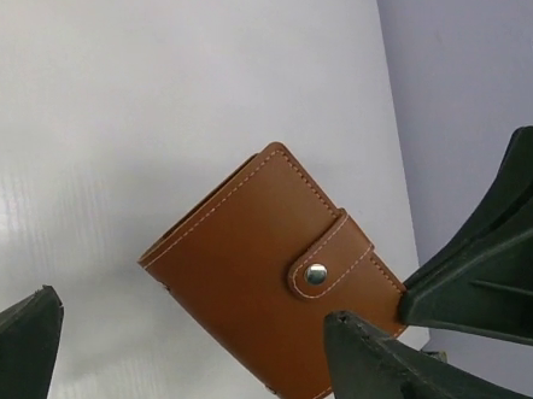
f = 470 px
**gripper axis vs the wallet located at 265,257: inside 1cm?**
No.

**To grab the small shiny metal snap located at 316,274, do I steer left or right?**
right

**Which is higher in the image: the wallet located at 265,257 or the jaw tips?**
The wallet located at 265,257.

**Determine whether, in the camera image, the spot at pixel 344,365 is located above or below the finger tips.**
Below.

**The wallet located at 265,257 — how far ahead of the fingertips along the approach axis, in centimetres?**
4

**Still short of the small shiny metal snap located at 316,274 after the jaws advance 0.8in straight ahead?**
Yes.

